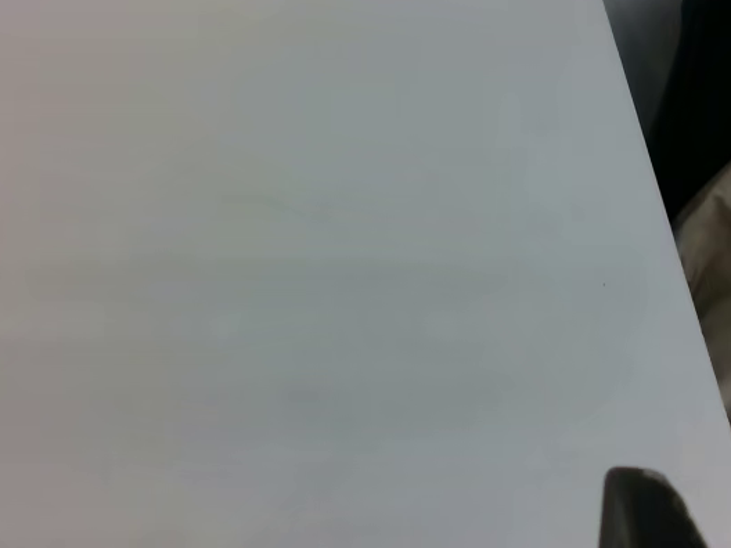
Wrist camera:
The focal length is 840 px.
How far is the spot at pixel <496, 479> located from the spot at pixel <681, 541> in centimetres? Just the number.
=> 37.3
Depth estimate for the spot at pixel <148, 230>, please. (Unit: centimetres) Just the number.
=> 52.0
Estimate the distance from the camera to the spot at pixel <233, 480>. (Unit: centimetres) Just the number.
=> 44.5
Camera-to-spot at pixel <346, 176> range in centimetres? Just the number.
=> 55.7
